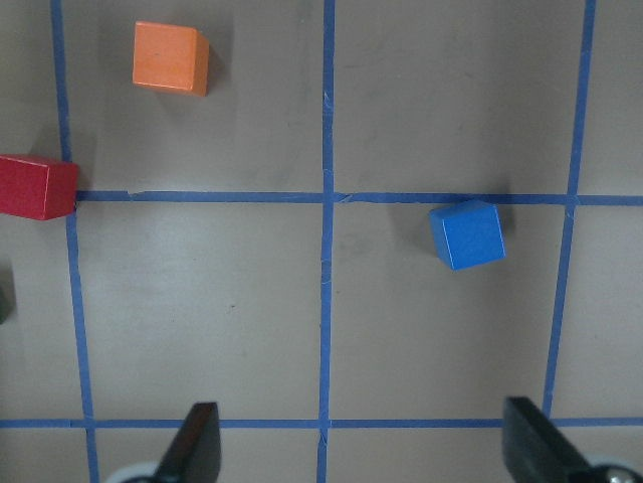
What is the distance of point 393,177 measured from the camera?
0.448m

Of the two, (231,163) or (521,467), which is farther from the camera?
(231,163)

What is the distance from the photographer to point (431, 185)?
450mm

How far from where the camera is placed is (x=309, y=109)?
0.434 meters

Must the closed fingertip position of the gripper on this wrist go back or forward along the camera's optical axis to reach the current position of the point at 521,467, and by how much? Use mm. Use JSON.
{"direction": "back", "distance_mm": 28}

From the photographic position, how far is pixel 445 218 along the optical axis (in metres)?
0.408

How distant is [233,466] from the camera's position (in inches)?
19.72

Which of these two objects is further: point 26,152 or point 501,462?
point 501,462

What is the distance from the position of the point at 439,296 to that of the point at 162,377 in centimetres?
29.7

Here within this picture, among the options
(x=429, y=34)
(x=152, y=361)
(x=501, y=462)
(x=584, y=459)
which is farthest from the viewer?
(x=501, y=462)

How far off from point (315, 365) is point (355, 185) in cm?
19.0

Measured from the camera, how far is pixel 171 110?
0.431 meters

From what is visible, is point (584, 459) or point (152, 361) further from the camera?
point (152, 361)

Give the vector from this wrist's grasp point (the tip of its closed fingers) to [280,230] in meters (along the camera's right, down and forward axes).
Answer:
(-0.057, -0.067, 0.295)

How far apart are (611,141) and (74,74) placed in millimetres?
509

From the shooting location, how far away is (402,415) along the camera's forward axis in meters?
0.494

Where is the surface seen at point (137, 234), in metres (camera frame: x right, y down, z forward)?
(-0.185, -0.003, 0.452)

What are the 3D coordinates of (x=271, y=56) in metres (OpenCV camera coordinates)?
(-0.051, -0.166, 0.425)

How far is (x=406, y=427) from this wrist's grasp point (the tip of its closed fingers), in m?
0.373

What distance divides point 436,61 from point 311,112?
4.88 inches

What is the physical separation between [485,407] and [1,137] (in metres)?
0.551

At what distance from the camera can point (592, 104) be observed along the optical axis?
440 mm

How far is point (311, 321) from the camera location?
0.473 metres

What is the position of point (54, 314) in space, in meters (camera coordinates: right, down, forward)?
(-0.273, 0.076, 0.464)

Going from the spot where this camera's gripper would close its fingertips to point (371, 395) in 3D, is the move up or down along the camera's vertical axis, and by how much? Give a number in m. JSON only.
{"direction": "down", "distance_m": 0.106}

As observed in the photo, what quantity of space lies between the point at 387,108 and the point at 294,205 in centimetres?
12.7

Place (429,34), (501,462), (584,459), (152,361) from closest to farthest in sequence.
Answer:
(584,459)
(429,34)
(152,361)
(501,462)
